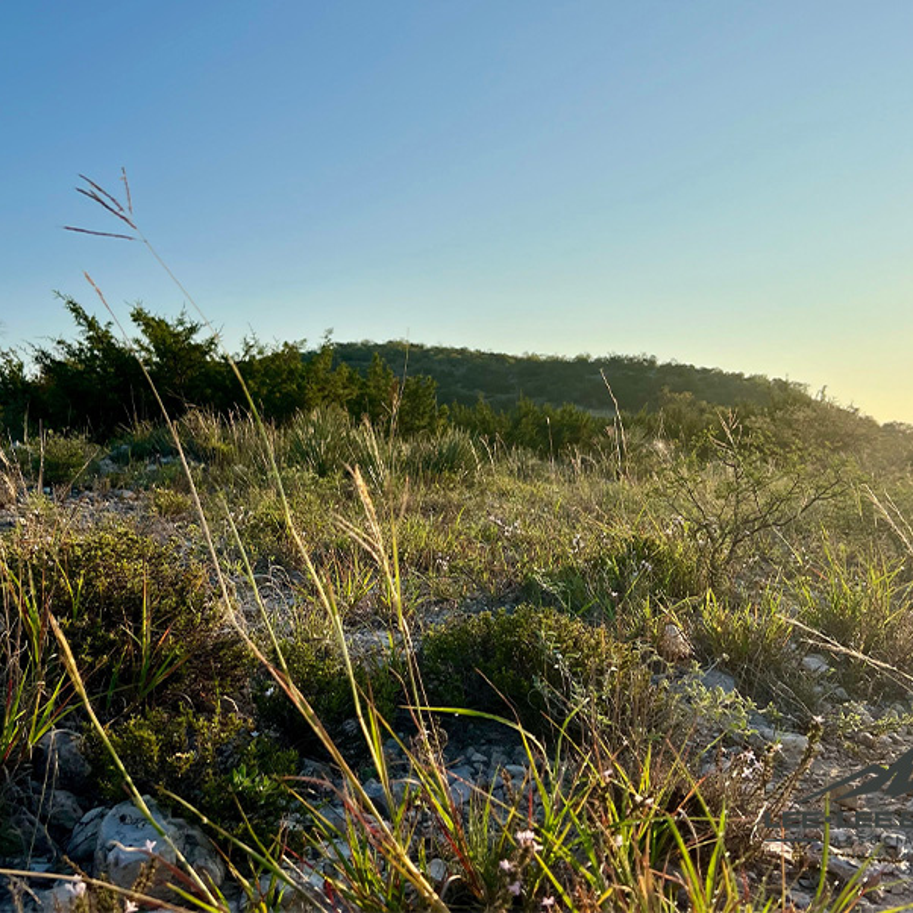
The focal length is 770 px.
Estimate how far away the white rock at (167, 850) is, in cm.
180.9
